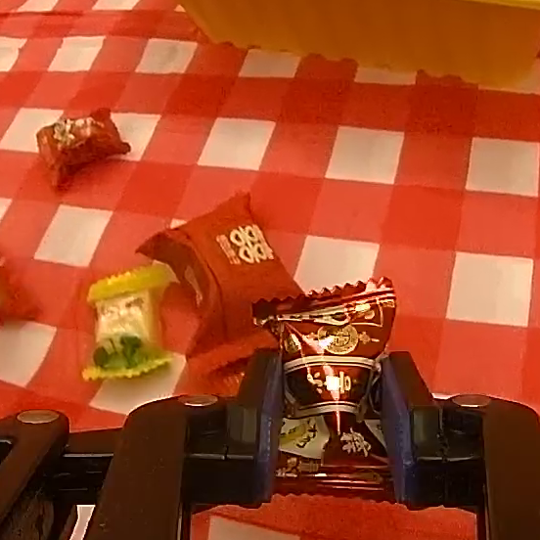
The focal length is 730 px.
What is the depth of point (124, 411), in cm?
22.9
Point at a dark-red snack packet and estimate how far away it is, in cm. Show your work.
Pixel: (74, 141)
Edges: (44, 163), (114, 123)
Size in pixels = √((114 - 44)² + (163 - 123)²) = 81 px
Physical size ≈ 3.6 cm
Depth = focal length · physical size / size in pixels = 730 · 3.6 / 81 = 32.4 cm
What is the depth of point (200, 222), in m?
0.249
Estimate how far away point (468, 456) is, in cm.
9.1
